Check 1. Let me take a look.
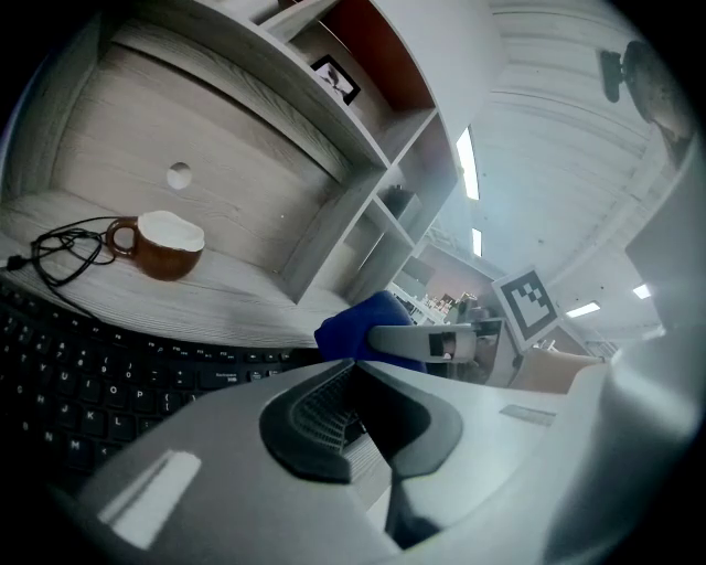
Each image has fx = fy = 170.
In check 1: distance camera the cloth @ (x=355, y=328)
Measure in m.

In camera coordinates, the cloth @ (x=355, y=328) has a depth of 0.17 meters.

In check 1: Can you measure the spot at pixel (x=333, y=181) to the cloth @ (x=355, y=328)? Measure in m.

A string stretched from the spot at pixel (x=333, y=181) to the cloth @ (x=355, y=328) would measure 0.36 meters.

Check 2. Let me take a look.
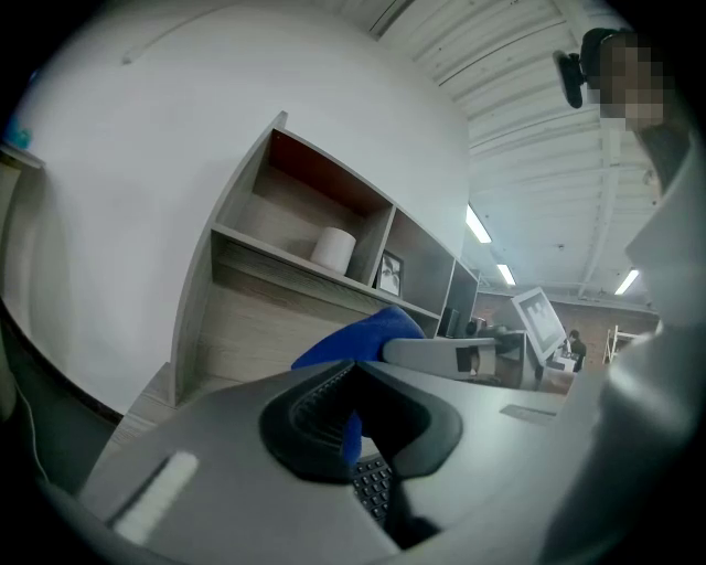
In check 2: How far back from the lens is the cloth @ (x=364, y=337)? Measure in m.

The z-distance from the camera to the cloth @ (x=364, y=337) is 0.14 meters.

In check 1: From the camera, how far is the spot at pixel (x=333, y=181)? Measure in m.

The spot at pixel (x=333, y=181) is at a depth of 0.37 meters.

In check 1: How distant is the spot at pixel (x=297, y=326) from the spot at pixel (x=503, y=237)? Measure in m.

The actual distance between the spot at pixel (x=503, y=237) and the spot at pixel (x=297, y=326) is close to 4.24 meters.

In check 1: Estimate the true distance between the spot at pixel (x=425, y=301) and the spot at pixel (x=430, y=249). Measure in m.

The vector from the spot at pixel (x=425, y=301) to the spot at pixel (x=430, y=249) has a length of 3.93 meters.

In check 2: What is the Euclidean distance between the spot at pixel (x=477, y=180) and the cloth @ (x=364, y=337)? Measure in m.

The spot at pixel (x=477, y=180) and the cloth @ (x=364, y=337) sit about 2.65 meters from each other.

